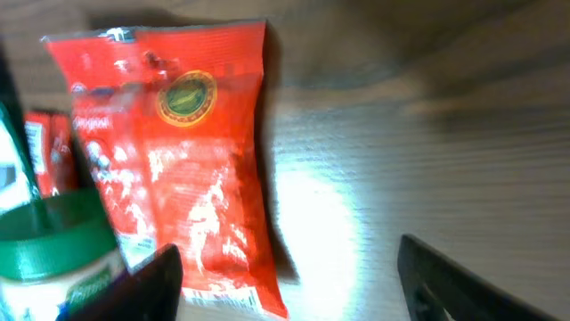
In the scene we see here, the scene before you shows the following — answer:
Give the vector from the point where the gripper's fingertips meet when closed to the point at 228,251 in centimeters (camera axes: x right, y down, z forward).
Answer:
(-2.7, 1.2, 5.1)

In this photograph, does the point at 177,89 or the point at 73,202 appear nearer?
the point at 177,89

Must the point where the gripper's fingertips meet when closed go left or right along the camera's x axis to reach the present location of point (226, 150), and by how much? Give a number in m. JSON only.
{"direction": "left", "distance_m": 0.025}

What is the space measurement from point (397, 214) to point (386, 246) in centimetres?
2.0

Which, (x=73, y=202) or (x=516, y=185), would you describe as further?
(x=73, y=202)

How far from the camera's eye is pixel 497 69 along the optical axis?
0.372 feet

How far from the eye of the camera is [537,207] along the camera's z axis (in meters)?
0.13

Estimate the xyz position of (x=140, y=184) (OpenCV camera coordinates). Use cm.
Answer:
(-7.2, 1.3, 14.6)

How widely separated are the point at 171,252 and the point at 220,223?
5.8 cm

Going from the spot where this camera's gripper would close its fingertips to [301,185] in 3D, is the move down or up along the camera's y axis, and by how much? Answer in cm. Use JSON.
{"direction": "up", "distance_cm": 2.1}

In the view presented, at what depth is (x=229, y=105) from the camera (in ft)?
0.42

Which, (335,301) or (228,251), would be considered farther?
(335,301)

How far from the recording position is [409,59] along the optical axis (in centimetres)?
12.1

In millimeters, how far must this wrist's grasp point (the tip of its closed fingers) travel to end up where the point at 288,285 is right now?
97

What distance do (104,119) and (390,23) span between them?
0.14 meters

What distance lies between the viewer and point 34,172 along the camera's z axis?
0.20 metres

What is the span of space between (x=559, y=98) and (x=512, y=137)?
0.80 inches

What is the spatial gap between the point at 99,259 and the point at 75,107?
8.5 cm

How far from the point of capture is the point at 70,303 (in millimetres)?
153

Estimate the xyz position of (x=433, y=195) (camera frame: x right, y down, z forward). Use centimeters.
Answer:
(7.2, 1.7, 13.7)

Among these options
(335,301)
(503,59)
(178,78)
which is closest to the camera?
(503,59)

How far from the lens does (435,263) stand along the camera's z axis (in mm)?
72

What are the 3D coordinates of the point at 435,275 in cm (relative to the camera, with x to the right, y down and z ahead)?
(3.6, 2.7, 6.7)

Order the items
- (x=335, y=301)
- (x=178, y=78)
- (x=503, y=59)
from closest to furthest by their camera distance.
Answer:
(x=503, y=59), (x=178, y=78), (x=335, y=301)

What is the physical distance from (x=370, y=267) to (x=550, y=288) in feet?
0.27

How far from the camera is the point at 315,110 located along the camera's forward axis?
140 mm

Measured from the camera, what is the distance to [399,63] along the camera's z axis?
0.404ft
